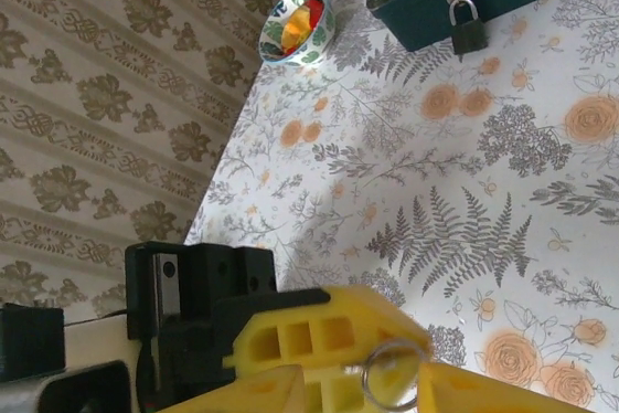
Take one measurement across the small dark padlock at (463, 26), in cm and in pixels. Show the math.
True size ~ 2.7 cm
Edge pixels: (453, 30), (481, 21)
Size in the image = sqrt((481 - 453)**2 + (30 - 21)**2) = 29 px
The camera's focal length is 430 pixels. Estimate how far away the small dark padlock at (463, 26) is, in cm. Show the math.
Distance = focal length * true size / size in the image = 430 * 2.7 / 29 = 40.0 cm
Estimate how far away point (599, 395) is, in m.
0.27
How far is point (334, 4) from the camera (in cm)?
61.0
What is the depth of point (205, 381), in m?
0.16
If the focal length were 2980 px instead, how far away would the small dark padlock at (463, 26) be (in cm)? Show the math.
Distance = focal length * true size / size in the image = 2980 * 2.7 / 29 = 277.4 cm
